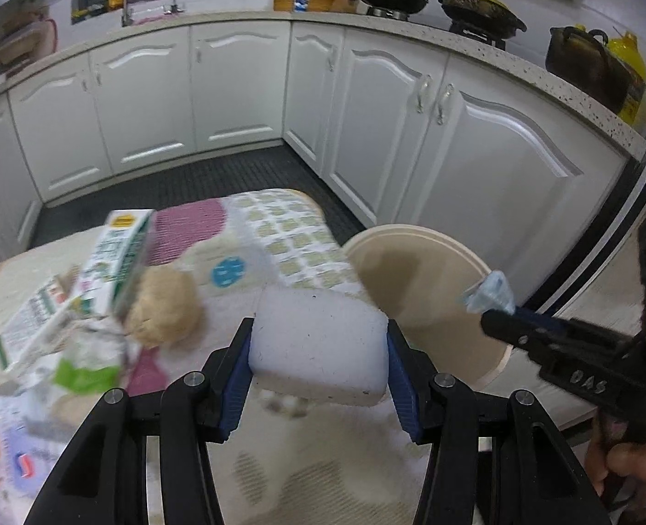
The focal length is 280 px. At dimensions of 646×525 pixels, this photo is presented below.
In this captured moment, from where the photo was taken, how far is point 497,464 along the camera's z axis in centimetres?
5.3

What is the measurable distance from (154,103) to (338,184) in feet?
2.985

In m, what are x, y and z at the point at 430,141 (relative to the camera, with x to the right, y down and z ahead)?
(0.270, -0.303, 0.631)

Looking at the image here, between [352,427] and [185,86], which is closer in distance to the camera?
[352,427]

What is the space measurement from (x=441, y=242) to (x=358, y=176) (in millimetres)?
608

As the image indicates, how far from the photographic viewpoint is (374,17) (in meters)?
0.565

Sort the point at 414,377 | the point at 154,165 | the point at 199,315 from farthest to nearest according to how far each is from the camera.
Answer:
the point at 154,165, the point at 199,315, the point at 414,377

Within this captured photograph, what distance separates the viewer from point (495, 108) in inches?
17.17

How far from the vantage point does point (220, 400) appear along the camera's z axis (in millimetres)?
70

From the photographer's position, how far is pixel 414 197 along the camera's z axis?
75.1cm

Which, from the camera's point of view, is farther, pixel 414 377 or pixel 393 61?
pixel 393 61

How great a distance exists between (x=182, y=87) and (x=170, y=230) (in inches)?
44.12

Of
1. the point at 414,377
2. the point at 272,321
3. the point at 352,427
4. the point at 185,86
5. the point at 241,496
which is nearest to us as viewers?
the point at 414,377

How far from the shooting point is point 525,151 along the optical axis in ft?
1.366

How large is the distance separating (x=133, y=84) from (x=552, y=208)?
1.472 meters

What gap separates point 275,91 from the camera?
1.210m

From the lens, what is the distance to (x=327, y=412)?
0.572 feet

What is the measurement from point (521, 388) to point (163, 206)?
135.5 cm

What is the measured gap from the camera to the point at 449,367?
17.83 inches

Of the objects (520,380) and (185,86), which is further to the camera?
(185,86)

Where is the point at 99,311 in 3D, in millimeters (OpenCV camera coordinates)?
(-162, 36, 156)

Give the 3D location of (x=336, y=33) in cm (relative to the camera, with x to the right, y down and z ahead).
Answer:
(5.0, -80.1, 75.7)

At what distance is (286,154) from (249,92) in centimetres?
38.5
